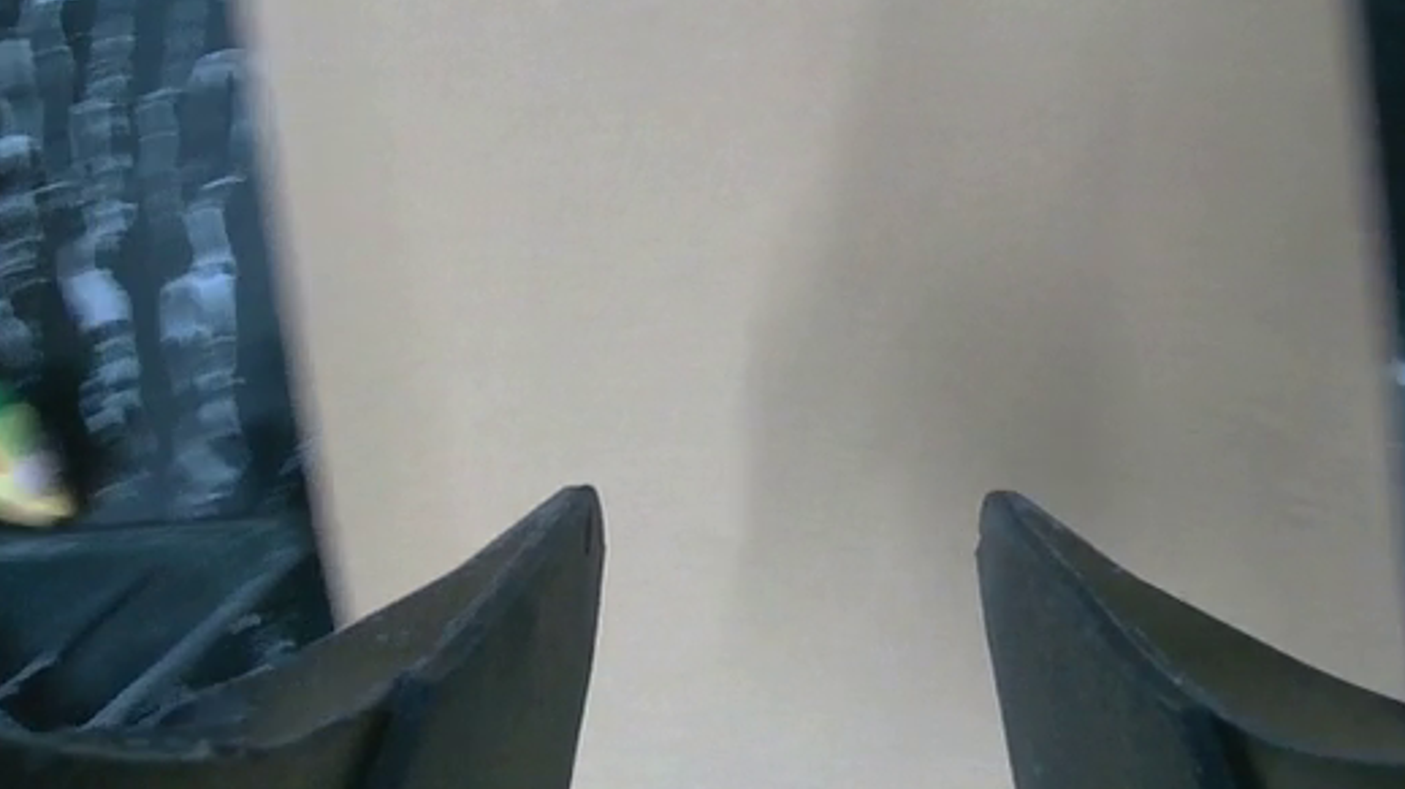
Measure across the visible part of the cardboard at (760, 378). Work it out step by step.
True size ≈ 23.6 cm
Opposite edges: (313, 428), (1385, 309)
Size in pixels = √((1385 − 313)² + (428 − 309)²) = 1079 px
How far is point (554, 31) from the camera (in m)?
0.209
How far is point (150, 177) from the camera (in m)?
0.356
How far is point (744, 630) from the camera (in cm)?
20.6
